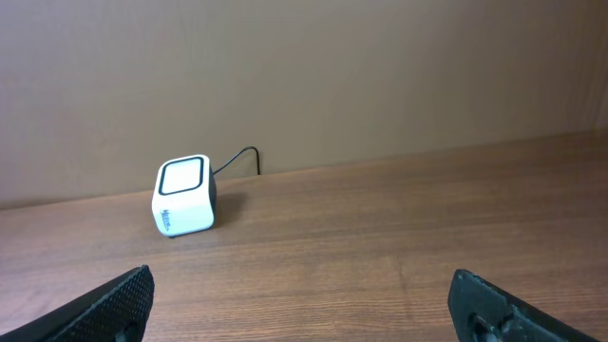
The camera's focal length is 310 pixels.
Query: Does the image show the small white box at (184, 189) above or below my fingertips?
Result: above
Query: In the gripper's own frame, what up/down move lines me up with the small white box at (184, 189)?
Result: down: 159 mm
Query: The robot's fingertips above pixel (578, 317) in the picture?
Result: yes
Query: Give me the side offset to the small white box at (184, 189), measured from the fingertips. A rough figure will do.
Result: left: 187 mm
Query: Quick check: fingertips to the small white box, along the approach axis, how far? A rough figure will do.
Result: approx. 357 mm
